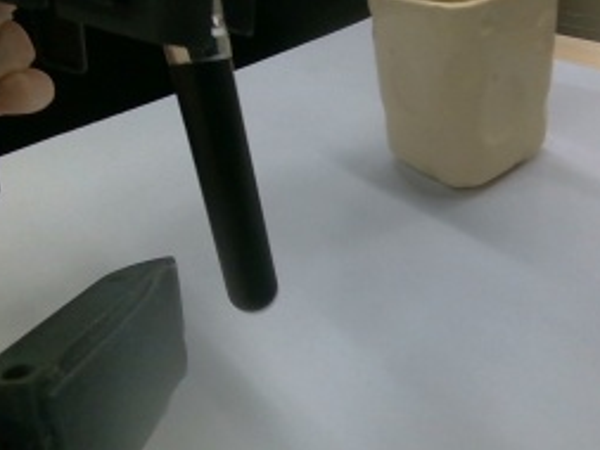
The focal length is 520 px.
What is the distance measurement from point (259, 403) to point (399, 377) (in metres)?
0.059

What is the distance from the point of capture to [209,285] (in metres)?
0.286

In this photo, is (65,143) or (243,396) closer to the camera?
(243,396)

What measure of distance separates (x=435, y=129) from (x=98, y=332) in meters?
0.241

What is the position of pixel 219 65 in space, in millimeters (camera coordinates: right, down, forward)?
(-20, -42, 141)

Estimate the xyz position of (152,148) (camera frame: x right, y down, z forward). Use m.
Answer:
(-0.116, -0.062, 0.438)

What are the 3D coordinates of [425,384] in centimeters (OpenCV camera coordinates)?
(5.1, 6.6, 20.4)

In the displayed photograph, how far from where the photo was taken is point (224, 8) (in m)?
0.150

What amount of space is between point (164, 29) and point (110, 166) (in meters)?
0.318

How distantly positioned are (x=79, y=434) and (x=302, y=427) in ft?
0.495

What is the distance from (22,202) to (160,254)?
0.505ft

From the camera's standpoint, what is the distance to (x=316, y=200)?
32.7 cm

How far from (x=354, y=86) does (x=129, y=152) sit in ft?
0.640

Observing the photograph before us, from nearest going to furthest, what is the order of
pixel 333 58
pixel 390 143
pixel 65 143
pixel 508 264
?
pixel 508 264
pixel 390 143
pixel 65 143
pixel 333 58

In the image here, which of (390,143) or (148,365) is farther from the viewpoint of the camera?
(390,143)

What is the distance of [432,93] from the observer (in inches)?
10.50

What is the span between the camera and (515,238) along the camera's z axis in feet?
0.846

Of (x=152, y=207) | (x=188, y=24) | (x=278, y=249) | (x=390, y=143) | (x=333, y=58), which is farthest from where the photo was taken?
(x=333, y=58)

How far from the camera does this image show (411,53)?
26.6 cm

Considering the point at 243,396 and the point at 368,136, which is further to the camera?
the point at 368,136

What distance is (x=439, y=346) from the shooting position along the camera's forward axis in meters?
0.217

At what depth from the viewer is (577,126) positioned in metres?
0.326

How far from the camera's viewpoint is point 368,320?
23.8 cm
